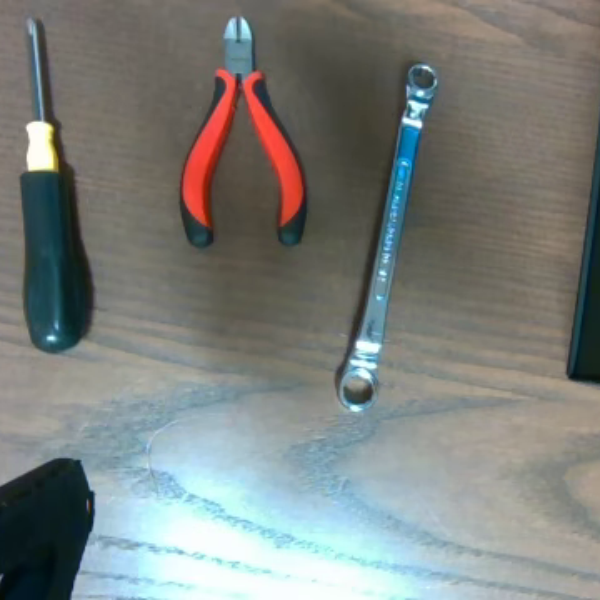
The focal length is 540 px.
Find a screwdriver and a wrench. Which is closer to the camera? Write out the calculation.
Screwdriver: pixel (57, 277), depth ≈ 22.0 cm
Wrench: pixel (357, 375), depth ≈ 24.6 cm
Depths: 22.0 < 24.6
Closer to the camera: screwdriver
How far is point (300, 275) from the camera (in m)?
0.252
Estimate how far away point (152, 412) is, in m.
0.238
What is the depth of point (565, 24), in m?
0.282
